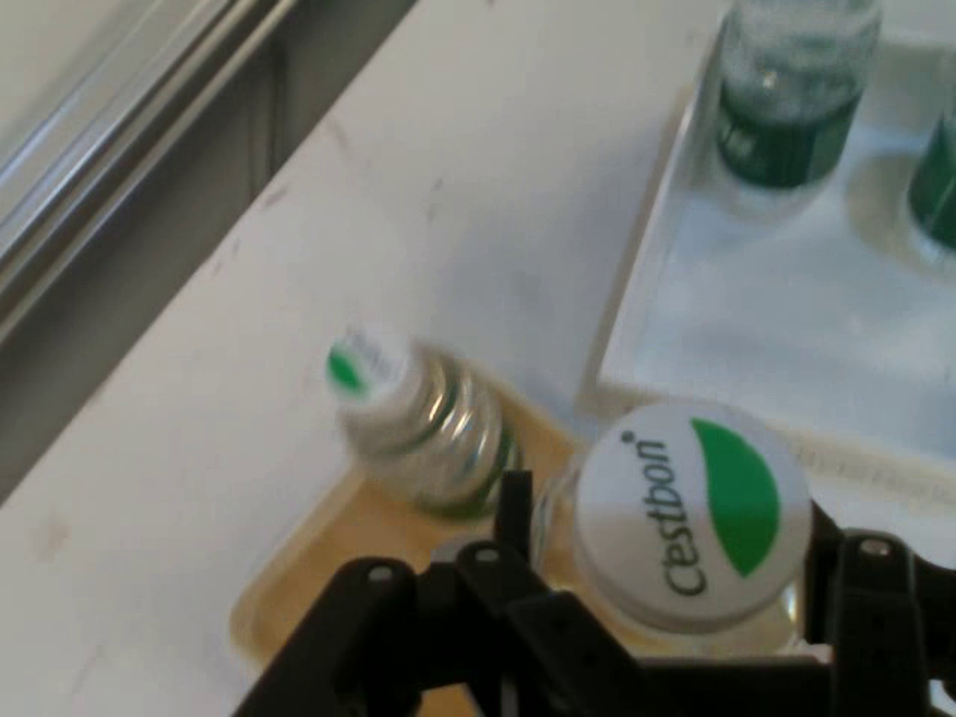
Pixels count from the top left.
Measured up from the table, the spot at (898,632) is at 0.330m.
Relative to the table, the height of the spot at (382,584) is 0.321m.
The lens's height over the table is 0.448m.
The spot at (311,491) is 0.000m above the table.
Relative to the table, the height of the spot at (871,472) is 0.043m.
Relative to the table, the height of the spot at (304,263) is 0.000m.
